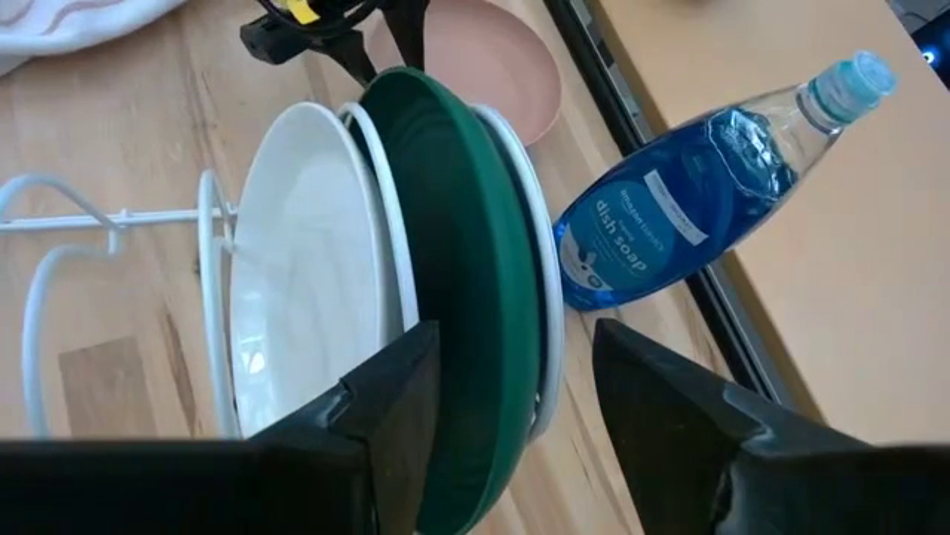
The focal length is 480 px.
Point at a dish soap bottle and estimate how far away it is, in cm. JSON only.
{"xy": [698, 208], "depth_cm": 30.7}
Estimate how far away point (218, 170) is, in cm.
39.4
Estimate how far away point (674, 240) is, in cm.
33.2
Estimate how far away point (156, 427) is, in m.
0.32
